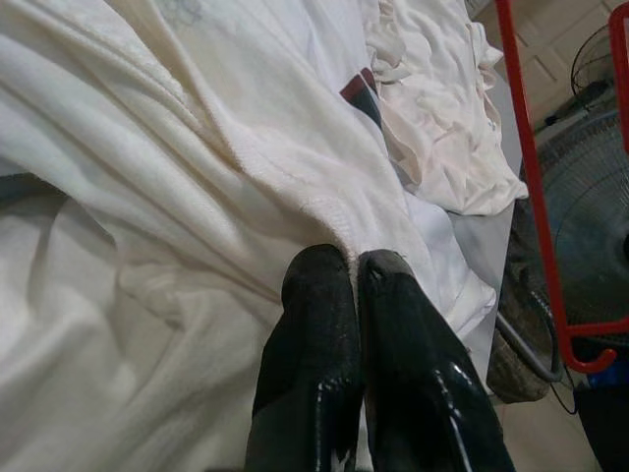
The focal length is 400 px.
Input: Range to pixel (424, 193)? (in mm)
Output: It's about 310mm away.
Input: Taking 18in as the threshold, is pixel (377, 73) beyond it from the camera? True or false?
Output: False
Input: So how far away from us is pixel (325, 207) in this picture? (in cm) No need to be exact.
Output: I'd estimate 10cm.
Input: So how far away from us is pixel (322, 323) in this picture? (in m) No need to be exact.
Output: About 0.07m from the camera.
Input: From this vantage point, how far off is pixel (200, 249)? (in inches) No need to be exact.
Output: Around 5in.
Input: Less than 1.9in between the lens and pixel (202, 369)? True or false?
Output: False
